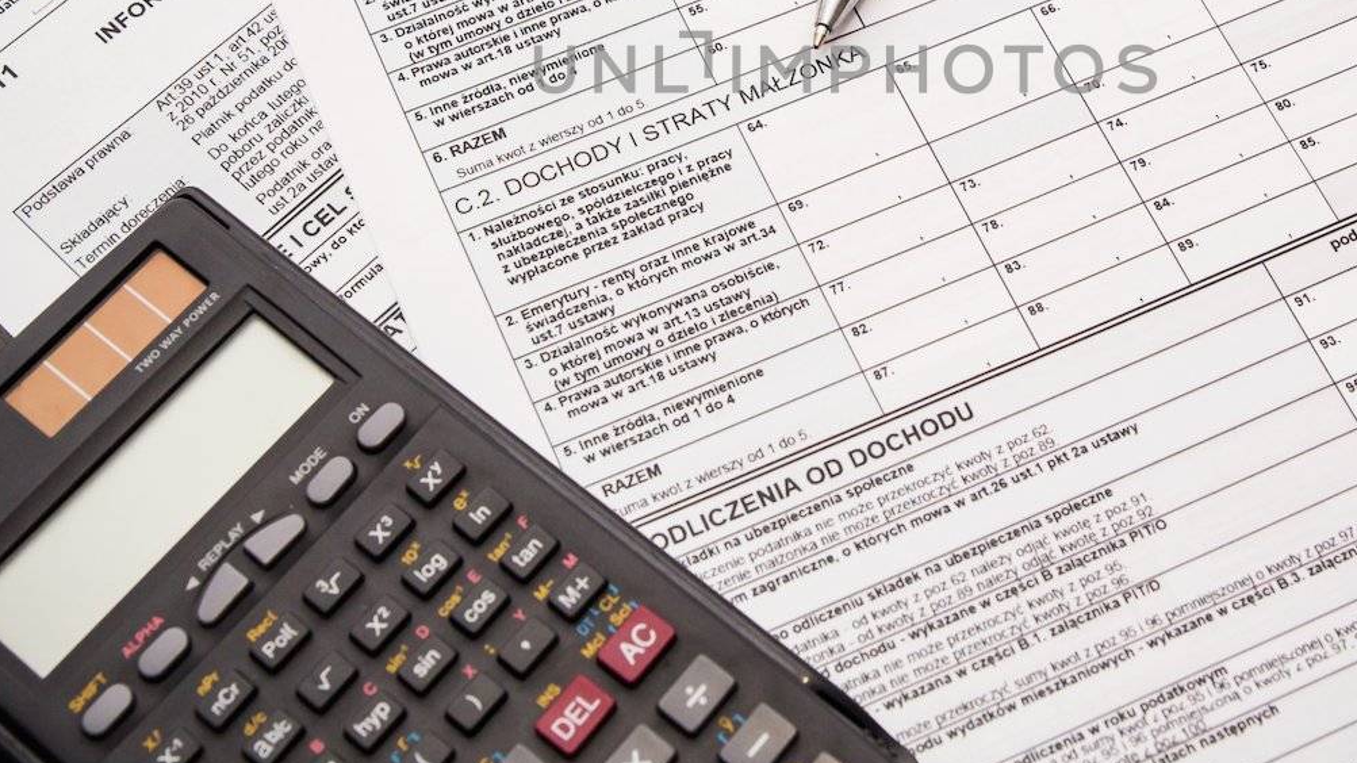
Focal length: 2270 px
What's the span of the calculator lcd display along its longest direction? No need to be exact. Don't use digits. Answer: sixty-four millimetres
